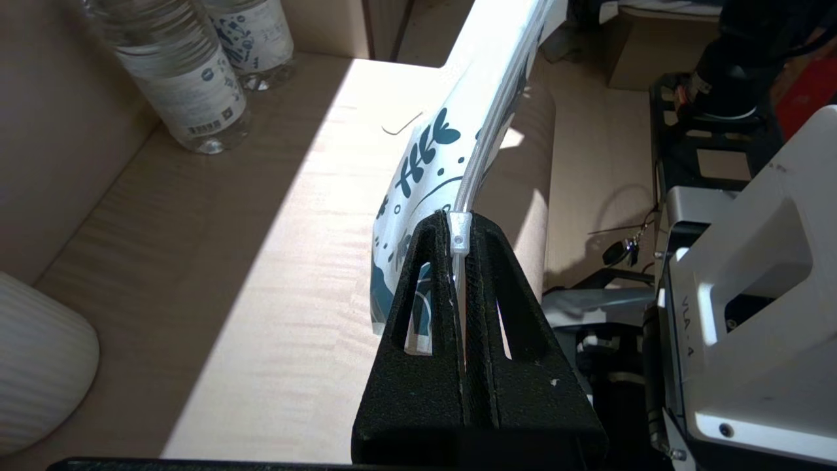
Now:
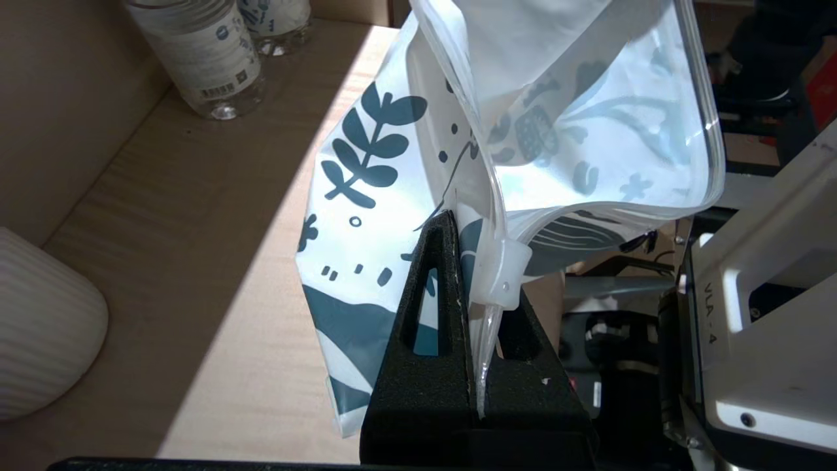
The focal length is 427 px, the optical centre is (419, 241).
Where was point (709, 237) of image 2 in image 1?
[684, 251]
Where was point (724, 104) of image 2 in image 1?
[695, 122]
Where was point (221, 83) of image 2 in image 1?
[208, 120]
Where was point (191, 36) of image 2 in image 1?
[178, 79]
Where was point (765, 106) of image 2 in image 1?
[734, 123]
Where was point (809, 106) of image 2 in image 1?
[776, 122]
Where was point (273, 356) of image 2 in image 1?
[260, 384]
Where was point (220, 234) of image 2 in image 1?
[208, 266]
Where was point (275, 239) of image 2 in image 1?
[261, 270]
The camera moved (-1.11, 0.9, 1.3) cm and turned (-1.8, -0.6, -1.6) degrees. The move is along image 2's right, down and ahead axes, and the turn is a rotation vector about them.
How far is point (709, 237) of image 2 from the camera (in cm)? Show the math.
Match in image 1: (684, 251)
Lens distortion: small
Corrected for the turn = (684, 251) rotated by (1.8, 0.6, 1.6) degrees = (690, 245)
Parallax in x = 690 − 709 = -19 px
Pixels from centre = 690 − 419 = 271 px
Depth = (focal length × move right − pixels from centre × move ahead) / parallax = (427 × (-1.11) − 271 × 1.3) / (-19) = (-473.97 − 352.3) / (-19) = -826.27 / (-19) = 43.5 cm
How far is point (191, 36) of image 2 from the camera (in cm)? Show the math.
Match in image 1: (178, 79)
Lens distortion: small
Corrected for the turn = (178, 79) rotated by (1.8, 0.6, 1.6) degrees = (186, 58)
Parallax in y = 58 − 36 = 22 px
Pixels from centre = 58 − 241 = -183 px
Depth = (focal length × move down − pixels from centre × move ahead) / parallax = (427 × 0.9 − (-183) × 1.3) / 22 = (384.3 − (-237.9)) / 22 = 622.2 / 22 = 28.3 cm
